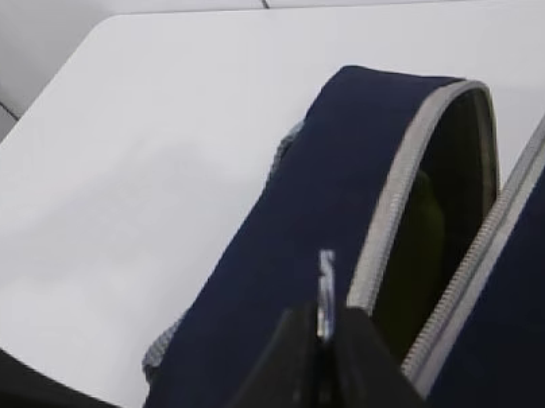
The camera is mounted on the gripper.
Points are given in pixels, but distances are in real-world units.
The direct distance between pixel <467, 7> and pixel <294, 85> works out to 7 inches.
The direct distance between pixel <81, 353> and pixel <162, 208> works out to 5 inches.
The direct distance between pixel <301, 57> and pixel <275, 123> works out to 3 inches.
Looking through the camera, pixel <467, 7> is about 22 inches away.
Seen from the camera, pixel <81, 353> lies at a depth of 20 inches.
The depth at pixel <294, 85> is 24 inches.
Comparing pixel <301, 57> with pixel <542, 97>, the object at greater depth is pixel <301, 57>.
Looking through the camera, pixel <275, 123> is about 23 inches away.
